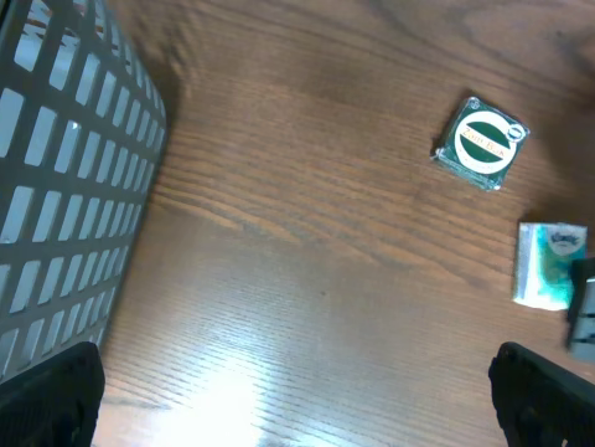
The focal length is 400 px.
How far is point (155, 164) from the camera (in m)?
0.365
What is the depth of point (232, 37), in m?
0.392
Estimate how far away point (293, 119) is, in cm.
38.7
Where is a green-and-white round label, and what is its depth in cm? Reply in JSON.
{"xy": [486, 135], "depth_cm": 35.9}
